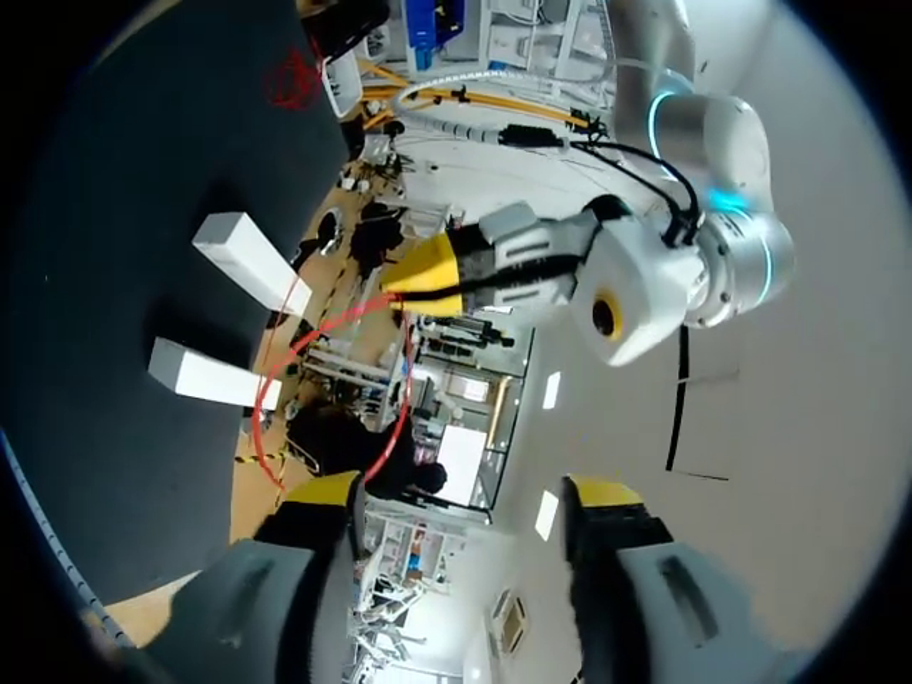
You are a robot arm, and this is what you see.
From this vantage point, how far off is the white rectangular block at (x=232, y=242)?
32.8cm
